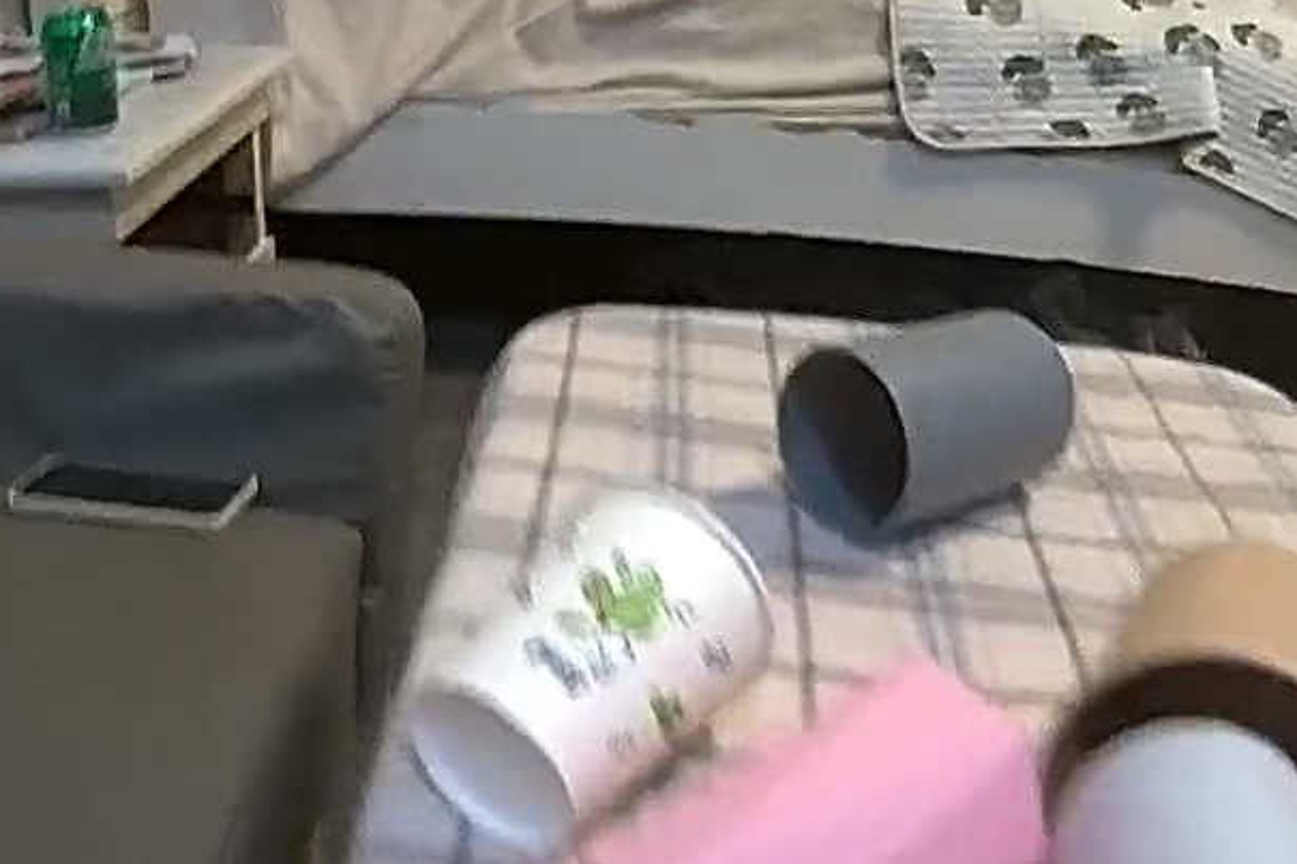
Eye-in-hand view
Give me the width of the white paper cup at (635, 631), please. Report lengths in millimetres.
Roughly 53 mm.

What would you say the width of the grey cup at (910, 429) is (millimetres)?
Roughly 68 mm.

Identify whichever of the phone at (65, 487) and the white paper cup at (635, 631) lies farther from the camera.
The phone.

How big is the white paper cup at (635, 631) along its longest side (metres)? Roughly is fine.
Roughly 0.10 m.

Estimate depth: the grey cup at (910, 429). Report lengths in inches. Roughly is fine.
Roughly 17 in.

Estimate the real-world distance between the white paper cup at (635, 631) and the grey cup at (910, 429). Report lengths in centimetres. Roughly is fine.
Roughly 16 cm.

